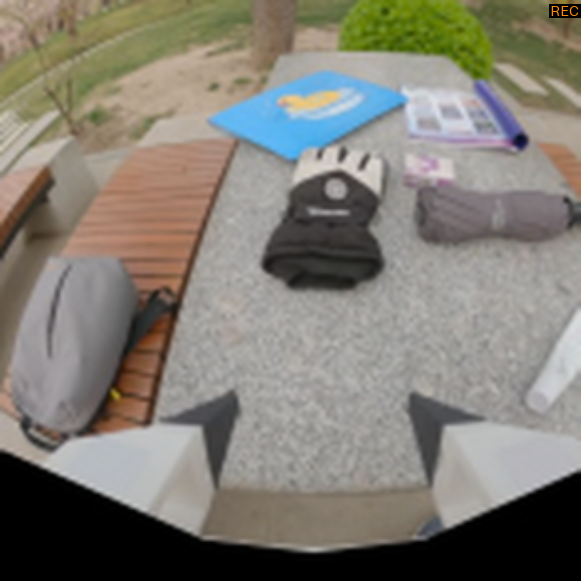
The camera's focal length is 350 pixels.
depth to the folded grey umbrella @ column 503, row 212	34.0 cm.
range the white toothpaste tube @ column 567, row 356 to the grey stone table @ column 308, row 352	25.5 cm.
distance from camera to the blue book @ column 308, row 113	56.2 cm.
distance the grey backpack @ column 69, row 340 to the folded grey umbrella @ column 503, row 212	76.4 cm.
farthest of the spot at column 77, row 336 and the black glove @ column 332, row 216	The spot at column 77, row 336.
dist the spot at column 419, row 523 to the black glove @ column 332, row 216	90.2 cm.
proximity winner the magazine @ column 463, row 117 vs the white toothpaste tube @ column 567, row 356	The white toothpaste tube.
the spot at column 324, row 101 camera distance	58.5 cm.
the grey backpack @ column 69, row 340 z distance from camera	59.6 cm.
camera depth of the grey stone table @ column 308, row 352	31.8 cm.
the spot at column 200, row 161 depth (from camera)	116.6 cm.
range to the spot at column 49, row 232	165.3 cm.
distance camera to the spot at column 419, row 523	76.2 cm.
